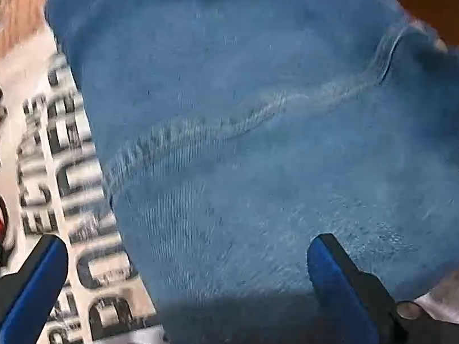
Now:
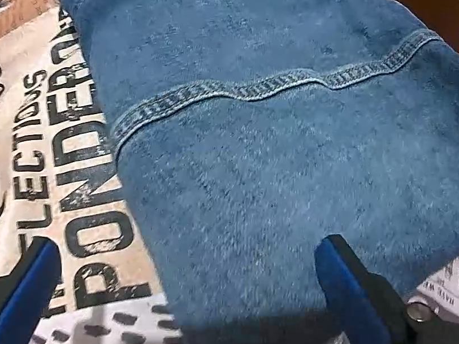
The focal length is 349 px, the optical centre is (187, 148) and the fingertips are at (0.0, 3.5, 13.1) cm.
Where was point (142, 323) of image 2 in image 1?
out of view
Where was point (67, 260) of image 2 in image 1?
[81, 293]
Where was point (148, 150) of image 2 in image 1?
[133, 198]
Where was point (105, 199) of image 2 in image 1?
[112, 230]
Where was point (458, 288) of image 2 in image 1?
out of view
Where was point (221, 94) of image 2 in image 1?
[203, 128]
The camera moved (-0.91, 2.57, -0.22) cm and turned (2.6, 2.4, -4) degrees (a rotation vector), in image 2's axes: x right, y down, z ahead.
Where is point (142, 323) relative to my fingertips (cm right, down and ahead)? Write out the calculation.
Match in image 1: out of view, so can't triangulate
Estimated depth ~ 15.4 cm
Right of the camera ~ -2.2 cm
Down from the camera ~ 8.6 cm
Offset = (right, down, depth) - fingertips = (-2.2, 8.6, 15.4) - (0.0, 3.5, 13.1) = (-2.2, 5.1, 2.3) cm
Between the fingers? no
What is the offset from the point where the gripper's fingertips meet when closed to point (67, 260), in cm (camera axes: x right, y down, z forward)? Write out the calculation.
Match in image 1: (81, 293)
Lens distortion: too large to triangulate
Estimated depth ~ 18.2 cm
Right of the camera ~ -6.8 cm
Down from the camera ~ 6.3 cm
Offset = (right, down, depth) - fingertips = (-6.8, 6.3, 18.2) - (0.0, 3.5, 13.1) = (-6.8, 2.8, 5.1) cm
Between the fingers? no
